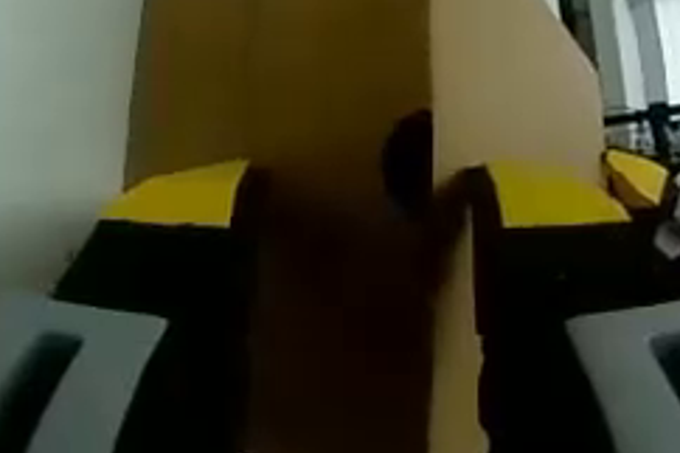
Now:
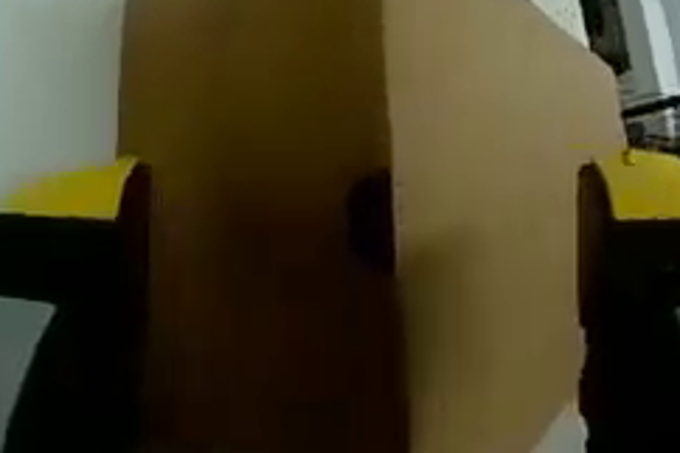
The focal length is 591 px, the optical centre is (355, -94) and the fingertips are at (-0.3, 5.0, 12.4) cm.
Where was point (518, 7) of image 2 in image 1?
out of view
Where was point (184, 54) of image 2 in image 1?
[220, 8]
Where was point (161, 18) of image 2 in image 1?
out of view
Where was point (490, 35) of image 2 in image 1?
[509, 11]
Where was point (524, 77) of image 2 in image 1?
[533, 58]
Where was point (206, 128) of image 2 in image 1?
[234, 81]
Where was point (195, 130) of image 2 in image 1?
[223, 85]
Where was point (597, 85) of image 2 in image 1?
[585, 82]
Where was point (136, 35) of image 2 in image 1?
out of view
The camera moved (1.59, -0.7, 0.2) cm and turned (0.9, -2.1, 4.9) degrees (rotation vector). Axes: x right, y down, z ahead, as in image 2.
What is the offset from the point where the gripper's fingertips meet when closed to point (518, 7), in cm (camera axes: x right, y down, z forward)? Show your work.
Same point in image 1: out of view, so can't triangulate
Estimated depth ≈ 20.0 cm
Right of the camera ≈ 5.7 cm
Down from the camera ≈ 3.5 cm
Offset = (right, down, depth) - fingertips = (5.7, 3.5, 20.0) - (-0.3, 5.0, 12.4) = (6.0, -1.5, 7.6) cm
Would closing now pinch that exact spot? no
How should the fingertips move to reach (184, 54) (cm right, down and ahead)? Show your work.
Same point in image 1: (220, 8)
Lens distortion: too large to triangulate
Estimated depth ≈ 14.6 cm
Right of the camera ≈ -4.5 cm
Down from the camera ≈ 3.8 cm
Offset = (right, down, depth) - fingertips = (-4.5, 3.8, 14.6) - (-0.3, 5.0, 12.4) = (-4.2, -1.2, 2.2) cm
Would closing now pinch that exact spot? no
